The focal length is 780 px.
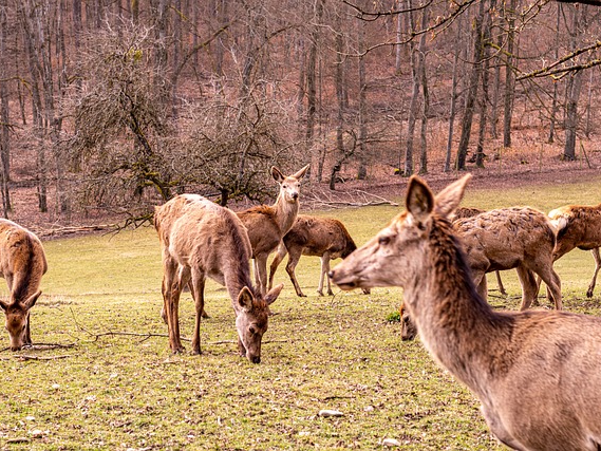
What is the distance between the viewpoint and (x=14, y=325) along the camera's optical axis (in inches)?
431

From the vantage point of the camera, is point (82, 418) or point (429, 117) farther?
point (429, 117)

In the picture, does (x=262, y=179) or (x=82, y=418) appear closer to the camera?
(x=82, y=418)

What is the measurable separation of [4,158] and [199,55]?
104 feet

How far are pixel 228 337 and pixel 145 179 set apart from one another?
37.8 feet

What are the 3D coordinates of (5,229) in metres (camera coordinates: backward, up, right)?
(-12.27, -0.07, -4.63)

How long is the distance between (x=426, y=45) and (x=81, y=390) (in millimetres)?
47226

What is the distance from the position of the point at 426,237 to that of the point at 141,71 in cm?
1968

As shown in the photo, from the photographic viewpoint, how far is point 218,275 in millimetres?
10812

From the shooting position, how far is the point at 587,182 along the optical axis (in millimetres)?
38534

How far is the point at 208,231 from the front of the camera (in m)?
10.9

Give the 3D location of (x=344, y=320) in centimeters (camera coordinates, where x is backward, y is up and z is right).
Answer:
(-1296, -157, 73)

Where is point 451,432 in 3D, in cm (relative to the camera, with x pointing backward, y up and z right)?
(-705, -185, 135)

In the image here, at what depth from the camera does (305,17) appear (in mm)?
39384

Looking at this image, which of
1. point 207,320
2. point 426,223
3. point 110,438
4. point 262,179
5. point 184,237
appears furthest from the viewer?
point 262,179

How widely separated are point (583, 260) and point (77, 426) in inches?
743

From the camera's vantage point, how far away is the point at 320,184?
1481 inches

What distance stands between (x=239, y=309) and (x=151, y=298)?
8268 mm

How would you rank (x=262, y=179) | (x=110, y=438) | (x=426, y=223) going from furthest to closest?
(x=262, y=179), (x=110, y=438), (x=426, y=223)

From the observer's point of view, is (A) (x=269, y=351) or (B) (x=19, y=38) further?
(B) (x=19, y=38)

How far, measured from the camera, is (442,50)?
5720 cm

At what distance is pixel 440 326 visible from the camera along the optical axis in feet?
16.6

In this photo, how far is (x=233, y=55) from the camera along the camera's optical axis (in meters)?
26.6
